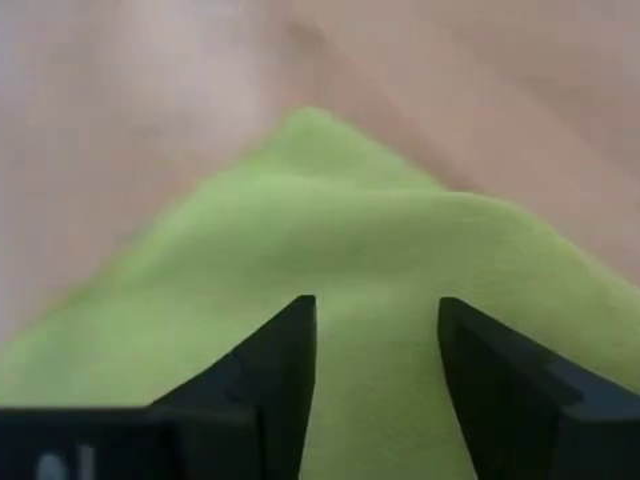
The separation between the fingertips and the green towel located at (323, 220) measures 5cm.
